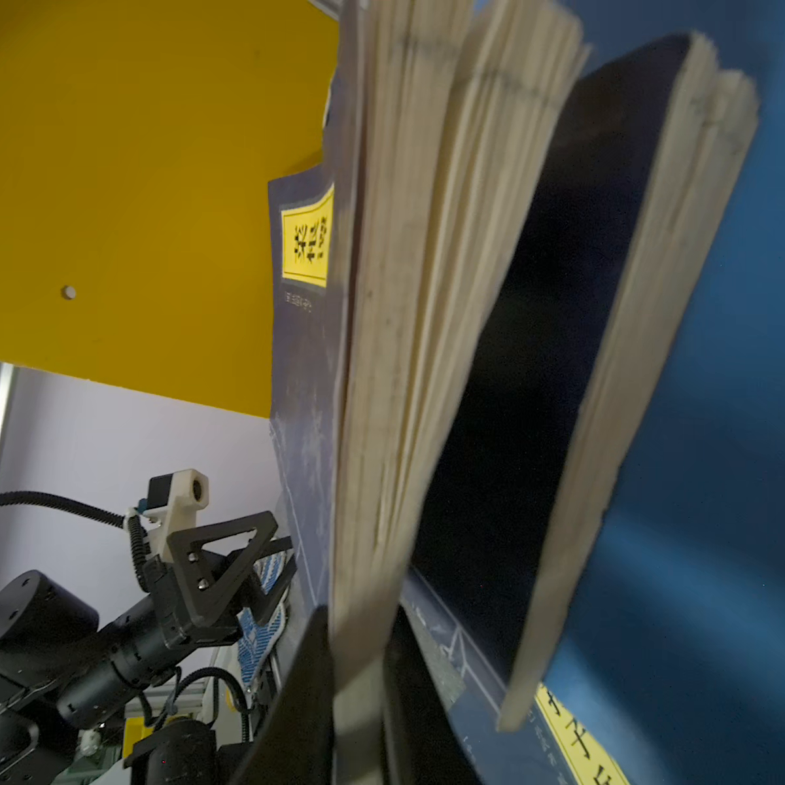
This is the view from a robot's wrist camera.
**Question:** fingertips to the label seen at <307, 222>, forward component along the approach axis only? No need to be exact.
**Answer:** 11 centimetres

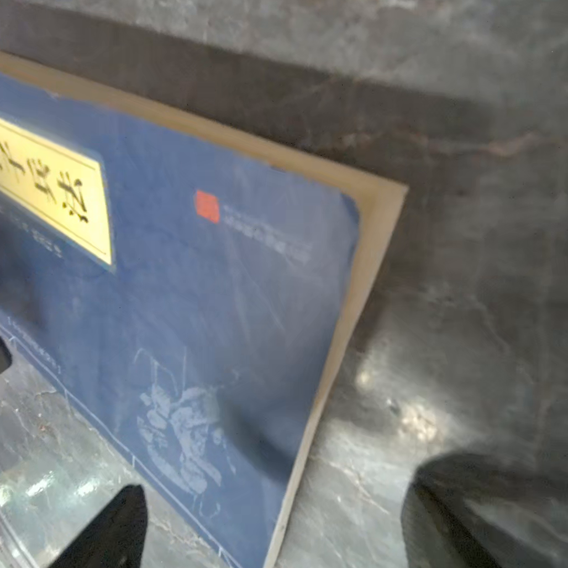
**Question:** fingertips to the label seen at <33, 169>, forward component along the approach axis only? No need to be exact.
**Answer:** 7 centimetres

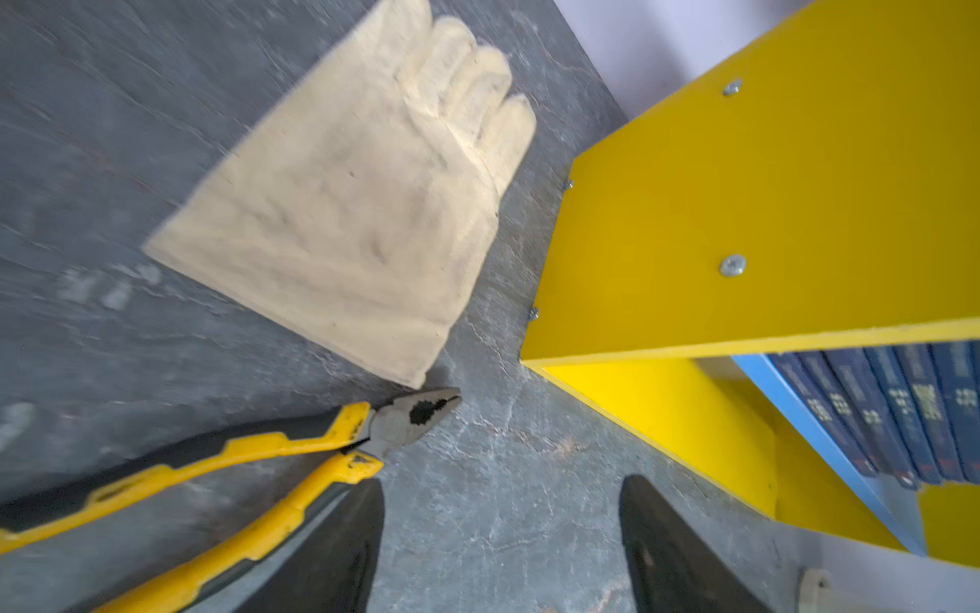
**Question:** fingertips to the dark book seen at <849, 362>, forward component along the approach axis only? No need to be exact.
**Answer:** 5 centimetres

